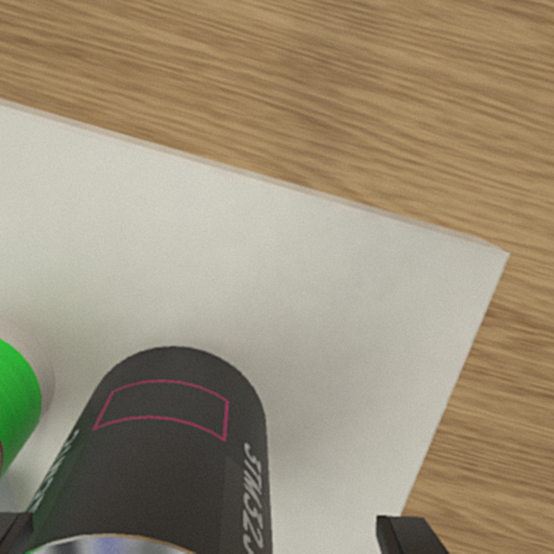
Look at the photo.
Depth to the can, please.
144 mm.
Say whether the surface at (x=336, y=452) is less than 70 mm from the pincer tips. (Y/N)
N.
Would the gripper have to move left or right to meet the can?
Left.
